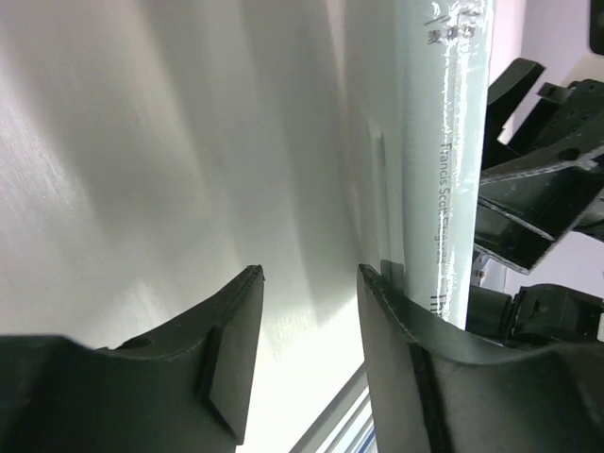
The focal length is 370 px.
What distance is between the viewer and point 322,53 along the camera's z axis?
20.6cm

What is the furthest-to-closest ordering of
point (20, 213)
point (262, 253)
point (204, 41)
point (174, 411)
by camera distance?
point (262, 253), point (204, 41), point (20, 213), point (174, 411)

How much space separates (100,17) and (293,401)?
235mm

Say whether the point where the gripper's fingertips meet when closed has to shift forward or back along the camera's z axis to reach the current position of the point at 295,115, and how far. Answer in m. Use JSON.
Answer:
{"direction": "forward", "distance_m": 0.050}

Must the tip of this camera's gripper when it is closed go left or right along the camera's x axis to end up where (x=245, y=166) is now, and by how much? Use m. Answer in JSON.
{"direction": "left", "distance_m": 0.030}

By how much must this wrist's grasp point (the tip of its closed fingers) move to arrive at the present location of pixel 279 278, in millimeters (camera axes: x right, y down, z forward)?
(-17, 11, 64)

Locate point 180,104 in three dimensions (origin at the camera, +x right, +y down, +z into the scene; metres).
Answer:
(-0.050, -0.049, 0.147)

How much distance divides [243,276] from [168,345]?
0.191 feet

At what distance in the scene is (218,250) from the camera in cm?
17.5

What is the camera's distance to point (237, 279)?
124 mm

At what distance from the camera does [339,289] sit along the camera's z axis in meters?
0.267

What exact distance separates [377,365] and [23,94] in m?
0.131

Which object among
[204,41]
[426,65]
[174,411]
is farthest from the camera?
[204,41]

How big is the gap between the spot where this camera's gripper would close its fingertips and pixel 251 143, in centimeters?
7.2

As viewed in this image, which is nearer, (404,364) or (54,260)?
(404,364)

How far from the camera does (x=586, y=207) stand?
17.6 centimetres

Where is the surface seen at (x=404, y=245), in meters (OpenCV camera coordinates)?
(0.029, 0.006, 0.109)

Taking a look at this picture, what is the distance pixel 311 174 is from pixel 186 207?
0.278ft

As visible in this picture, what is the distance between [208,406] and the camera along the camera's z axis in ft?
0.247

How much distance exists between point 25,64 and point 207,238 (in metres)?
0.089

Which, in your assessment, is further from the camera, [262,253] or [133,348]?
[262,253]

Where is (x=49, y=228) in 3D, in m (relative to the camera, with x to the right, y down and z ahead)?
(-0.084, 0.001, 0.119)

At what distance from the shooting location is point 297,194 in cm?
21.2

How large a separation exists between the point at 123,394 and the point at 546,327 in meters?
0.437

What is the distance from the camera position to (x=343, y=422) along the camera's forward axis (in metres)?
0.312

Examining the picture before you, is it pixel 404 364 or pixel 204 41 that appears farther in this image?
pixel 204 41

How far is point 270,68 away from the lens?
0.586ft
